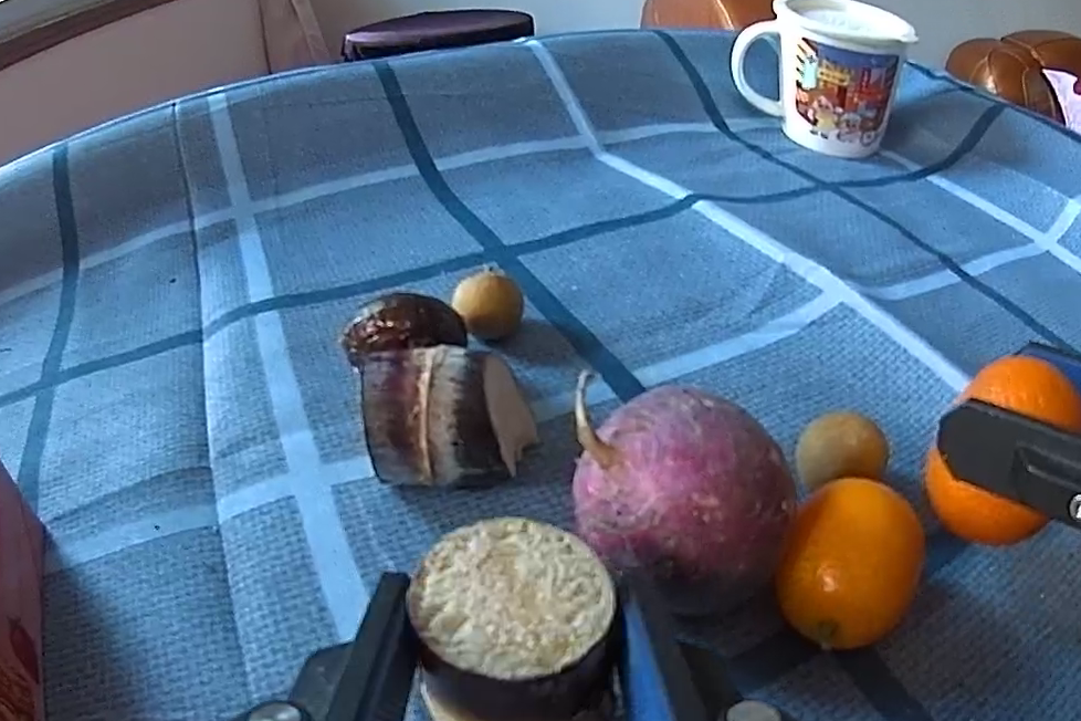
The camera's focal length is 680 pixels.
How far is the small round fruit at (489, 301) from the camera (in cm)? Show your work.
Real size ≈ 2.6 cm
Edge pixels: (471, 274), (512, 336)
Size in the image = √((512 − 471)² + (336 − 274)²) = 74 px
Depth = focal length × real size / size in the image = 680 × 2.6 / 74 = 23.9 cm
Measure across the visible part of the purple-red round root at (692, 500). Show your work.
Real size ≈ 4.8 cm
Edge pixels: (572, 492), (795, 508)
Size in the image = √((795 − 572)² + (508 − 492)²) = 224 px
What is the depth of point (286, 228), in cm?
32.2
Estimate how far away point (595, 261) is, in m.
0.28
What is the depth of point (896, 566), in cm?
12.8
